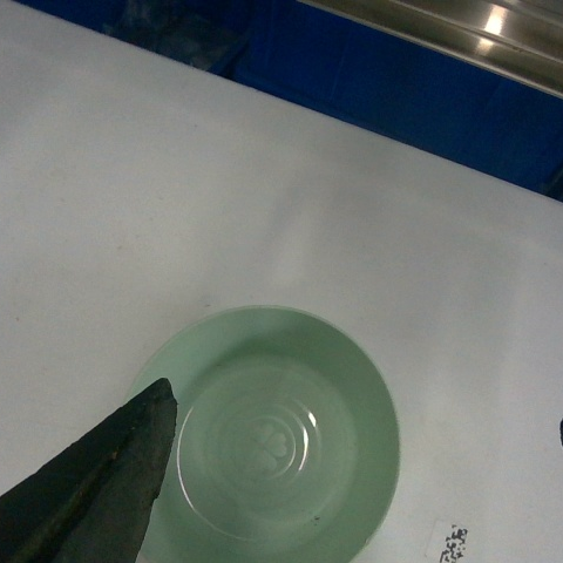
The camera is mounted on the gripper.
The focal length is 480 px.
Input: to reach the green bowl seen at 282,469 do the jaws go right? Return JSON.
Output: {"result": false}
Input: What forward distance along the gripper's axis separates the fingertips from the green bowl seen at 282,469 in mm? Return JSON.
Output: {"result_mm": 83}
